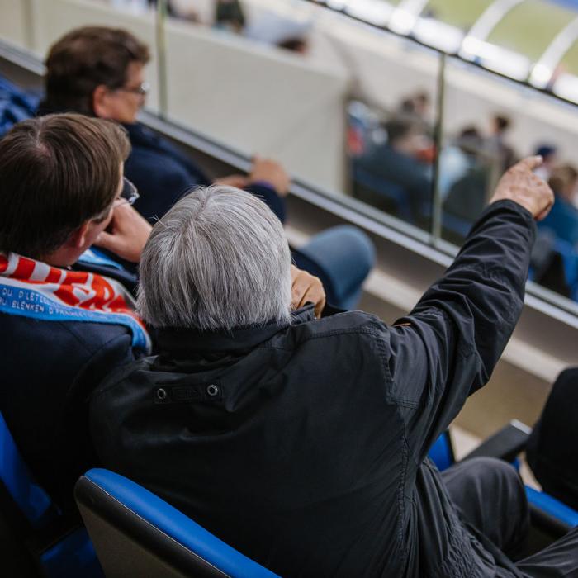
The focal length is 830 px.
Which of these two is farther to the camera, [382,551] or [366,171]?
[366,171]

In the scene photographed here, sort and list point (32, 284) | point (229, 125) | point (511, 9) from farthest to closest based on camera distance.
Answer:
point (511, 9)
point (229, 125)
point (32, 284)

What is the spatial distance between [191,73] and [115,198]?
2.86m

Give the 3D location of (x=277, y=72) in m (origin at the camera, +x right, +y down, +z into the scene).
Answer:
(-0.07, -1.30, 4.95)

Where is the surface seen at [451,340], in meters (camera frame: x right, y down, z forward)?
(0.25, 0.08, 1.28)

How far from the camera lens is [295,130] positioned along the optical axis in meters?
5.09

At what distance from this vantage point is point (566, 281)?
3.84 m

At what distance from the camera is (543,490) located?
1.80 m

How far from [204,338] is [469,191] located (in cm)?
308

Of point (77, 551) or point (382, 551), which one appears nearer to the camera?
point (382, 551)

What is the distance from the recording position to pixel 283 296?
1.20m

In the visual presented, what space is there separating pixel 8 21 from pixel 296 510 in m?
3.96

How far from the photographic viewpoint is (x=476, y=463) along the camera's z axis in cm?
169

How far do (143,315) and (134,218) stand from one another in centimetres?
65

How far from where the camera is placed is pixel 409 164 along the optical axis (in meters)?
5.78

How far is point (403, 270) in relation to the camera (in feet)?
9.74

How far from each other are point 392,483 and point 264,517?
0.19 m

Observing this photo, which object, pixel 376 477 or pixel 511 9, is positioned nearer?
pixel 376 477

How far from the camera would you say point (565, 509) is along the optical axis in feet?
5.55

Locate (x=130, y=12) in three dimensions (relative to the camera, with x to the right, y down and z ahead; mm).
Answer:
(-830, -1450, 4348)

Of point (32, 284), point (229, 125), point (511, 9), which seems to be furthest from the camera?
point (511, 9)

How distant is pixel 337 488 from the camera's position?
1162 millimetres

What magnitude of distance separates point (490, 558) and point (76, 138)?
1022 millimetres
